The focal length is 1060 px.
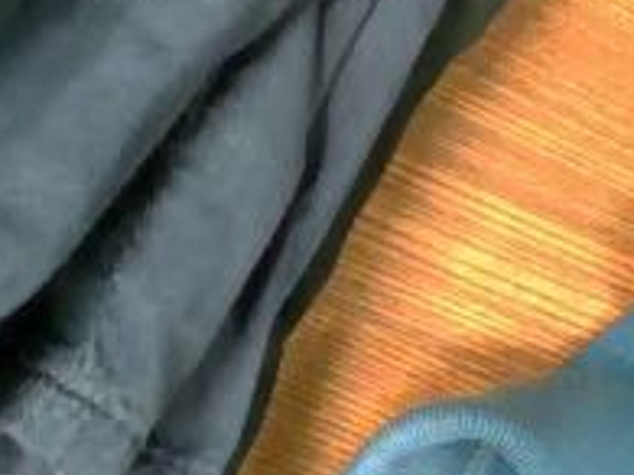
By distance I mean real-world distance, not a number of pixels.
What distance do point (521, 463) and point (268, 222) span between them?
84mm

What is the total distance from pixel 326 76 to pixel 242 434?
0.062m

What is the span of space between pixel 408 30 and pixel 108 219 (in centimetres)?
6.3

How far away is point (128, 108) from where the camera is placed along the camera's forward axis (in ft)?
0.518

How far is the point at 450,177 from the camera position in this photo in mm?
252

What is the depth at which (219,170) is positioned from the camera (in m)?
0.171

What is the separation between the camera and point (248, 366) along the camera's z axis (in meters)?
0.183

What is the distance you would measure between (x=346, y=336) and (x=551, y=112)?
0.074m

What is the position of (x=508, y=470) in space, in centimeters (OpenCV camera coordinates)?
(4.4, 5.3, 24.2)

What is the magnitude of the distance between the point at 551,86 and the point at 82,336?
0.139m

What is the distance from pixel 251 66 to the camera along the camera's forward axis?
17.3cm

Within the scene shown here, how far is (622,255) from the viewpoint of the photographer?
0.847 feet

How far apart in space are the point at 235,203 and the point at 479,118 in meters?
0.100

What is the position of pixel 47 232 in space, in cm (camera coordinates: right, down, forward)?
(-3.6, -0.1, 15.5)

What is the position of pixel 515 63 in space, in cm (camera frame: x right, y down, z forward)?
(4.9, -4.3, 25.5)

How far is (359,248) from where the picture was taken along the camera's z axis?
24.9cm

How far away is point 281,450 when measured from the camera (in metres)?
0.244

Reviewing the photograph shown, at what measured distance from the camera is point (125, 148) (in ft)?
0.522
